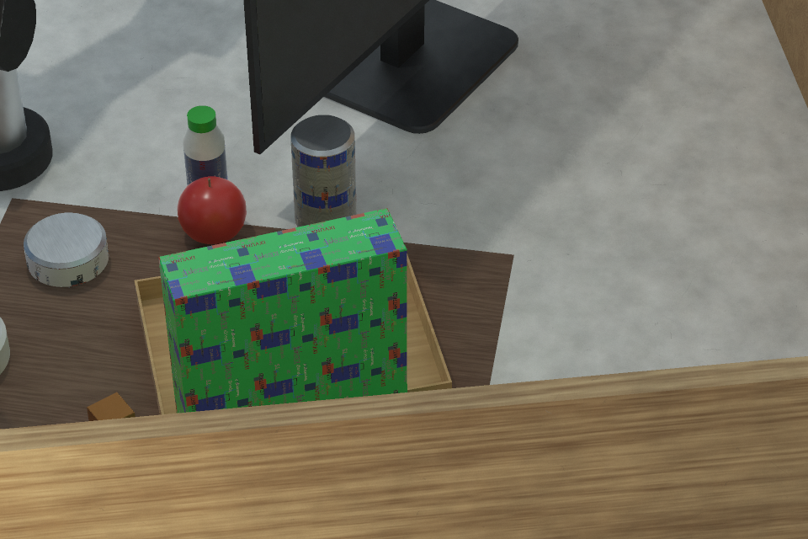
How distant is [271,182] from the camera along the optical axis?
7.232 ft

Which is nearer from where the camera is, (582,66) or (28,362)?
(28,362)

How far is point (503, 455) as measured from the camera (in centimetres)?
138.3

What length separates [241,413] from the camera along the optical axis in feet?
4.41

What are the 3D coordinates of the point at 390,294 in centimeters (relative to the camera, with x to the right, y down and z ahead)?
(-1.1, 2.1, 172.6)

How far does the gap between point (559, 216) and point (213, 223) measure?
1.217ft

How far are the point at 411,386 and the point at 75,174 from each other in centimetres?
48.8

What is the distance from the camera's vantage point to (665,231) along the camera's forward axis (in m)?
2.15

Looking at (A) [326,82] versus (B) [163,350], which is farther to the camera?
(A) [326,82]

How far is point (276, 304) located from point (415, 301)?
385mm

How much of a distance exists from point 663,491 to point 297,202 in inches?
30.74

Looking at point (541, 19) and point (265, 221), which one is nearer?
point (265, 221)

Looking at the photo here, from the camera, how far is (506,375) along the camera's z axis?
199.3 cm

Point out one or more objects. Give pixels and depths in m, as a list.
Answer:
- bottle [204, 146]: 2.119 m

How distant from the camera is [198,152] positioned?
2122 mm

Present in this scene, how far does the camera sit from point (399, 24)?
227.4 centimetres

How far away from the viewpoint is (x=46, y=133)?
221.3 cm

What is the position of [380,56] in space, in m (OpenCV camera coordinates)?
(-0.028, -0.248, 2.351)
